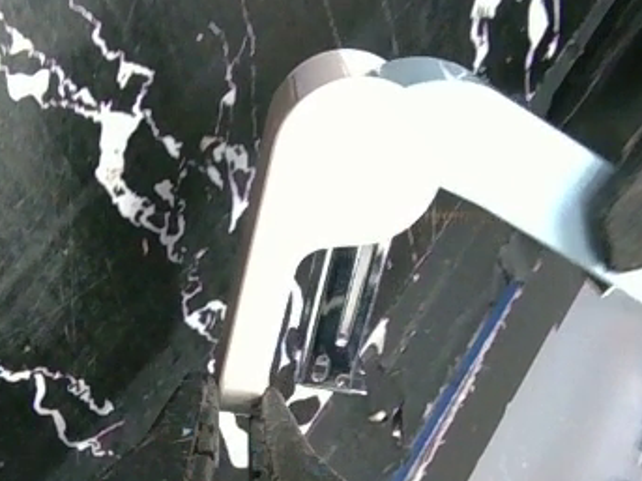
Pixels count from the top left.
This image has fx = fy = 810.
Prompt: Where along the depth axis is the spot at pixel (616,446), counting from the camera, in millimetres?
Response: 572mm

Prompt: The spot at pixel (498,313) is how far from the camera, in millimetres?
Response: 321mm

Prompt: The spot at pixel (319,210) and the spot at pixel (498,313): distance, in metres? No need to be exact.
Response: 0.21m

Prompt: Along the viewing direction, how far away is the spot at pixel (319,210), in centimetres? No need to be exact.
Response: 12cm

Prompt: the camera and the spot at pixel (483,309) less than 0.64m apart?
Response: yep

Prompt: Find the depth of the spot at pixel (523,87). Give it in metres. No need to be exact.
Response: 0.29m

